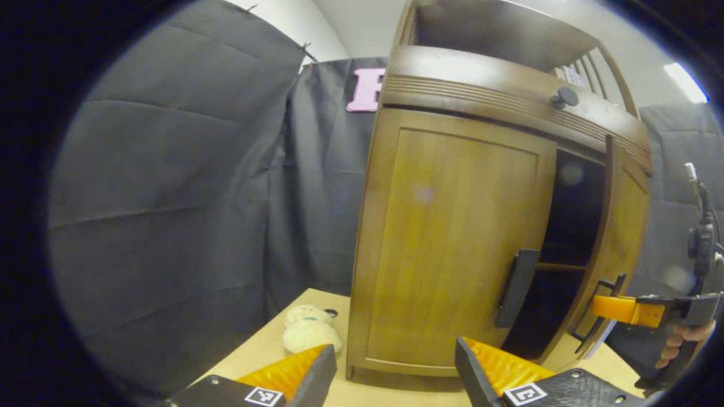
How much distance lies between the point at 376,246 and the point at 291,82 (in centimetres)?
140.4

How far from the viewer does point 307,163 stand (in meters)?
1.183

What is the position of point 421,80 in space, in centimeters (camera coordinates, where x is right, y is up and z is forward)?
(9.2, 23.9, 33.6)

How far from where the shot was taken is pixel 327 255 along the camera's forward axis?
1116 millimetres

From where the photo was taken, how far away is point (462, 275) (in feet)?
1.129

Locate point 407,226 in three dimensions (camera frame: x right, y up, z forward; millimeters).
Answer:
(71, -40, 361)

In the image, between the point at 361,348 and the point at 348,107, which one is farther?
the point at 348,107

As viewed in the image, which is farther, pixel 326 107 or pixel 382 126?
pixel 326 107

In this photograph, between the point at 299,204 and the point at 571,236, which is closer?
the point at 571,236

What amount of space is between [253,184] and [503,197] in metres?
1.068

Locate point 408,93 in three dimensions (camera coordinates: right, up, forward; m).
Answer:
(0.071, 0.208, 0.343)

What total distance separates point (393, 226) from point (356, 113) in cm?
103.8

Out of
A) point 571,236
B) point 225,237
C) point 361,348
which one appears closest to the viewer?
point 571,236

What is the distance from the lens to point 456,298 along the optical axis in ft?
1.142

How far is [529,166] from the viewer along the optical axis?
0.996 feet

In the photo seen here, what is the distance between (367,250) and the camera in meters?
0.379

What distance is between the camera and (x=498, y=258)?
326mm

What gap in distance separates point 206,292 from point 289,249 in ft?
1.678

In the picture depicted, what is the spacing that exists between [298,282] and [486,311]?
1.002 m

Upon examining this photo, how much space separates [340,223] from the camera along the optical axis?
1.120 meters

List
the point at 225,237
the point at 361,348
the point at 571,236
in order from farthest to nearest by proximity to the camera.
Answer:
the point at 225,237 → the point at 361,348 → the point at 571,236

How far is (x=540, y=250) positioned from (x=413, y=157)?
0.279 m

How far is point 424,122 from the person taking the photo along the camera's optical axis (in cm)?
34.2
